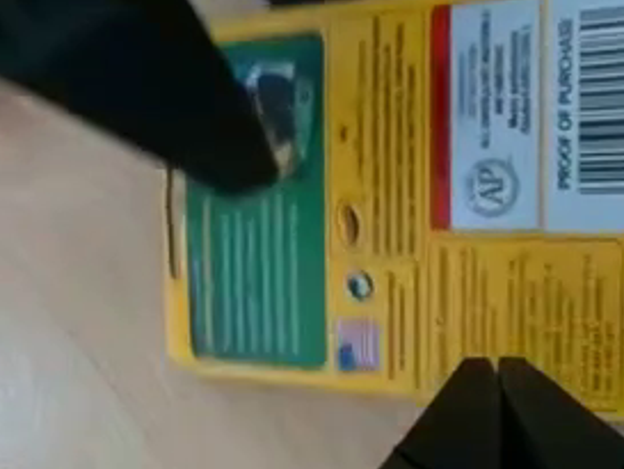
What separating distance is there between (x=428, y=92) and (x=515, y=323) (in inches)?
1.65

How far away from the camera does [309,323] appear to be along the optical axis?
0.141 meters

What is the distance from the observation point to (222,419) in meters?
0.163

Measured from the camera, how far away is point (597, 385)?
111 millimetres

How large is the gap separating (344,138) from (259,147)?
26 mm

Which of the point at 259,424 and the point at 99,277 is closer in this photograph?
the point at 259,424

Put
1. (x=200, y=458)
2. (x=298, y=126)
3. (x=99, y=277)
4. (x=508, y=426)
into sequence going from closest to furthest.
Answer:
(x=508, y=426) < (x=298, y=126) < (x=200, y=458) < (x=99, y=277)

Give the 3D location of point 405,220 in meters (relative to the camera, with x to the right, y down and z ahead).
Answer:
(0.017, -0.002, 0.129)

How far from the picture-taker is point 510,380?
92 mm

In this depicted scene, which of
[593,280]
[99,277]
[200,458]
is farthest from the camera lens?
[99,277]

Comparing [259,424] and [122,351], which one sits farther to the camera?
[122,351]

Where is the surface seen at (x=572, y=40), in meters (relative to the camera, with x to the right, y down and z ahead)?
(0.041, -0.031, 0.113)

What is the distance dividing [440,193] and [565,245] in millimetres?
23

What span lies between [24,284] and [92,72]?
11.4cm

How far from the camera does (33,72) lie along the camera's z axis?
10.5 centimetres

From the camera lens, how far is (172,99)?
10.6cm

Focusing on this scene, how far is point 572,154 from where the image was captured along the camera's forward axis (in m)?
0.112

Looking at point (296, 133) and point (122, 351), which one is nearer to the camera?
point (296, 133)

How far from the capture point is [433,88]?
4.96 inches

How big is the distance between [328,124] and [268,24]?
0.081 feet

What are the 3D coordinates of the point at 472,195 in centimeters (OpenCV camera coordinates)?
(2.7, -0.6, 12.1)

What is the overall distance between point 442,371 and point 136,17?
2.85 inches

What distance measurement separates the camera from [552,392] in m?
0.087
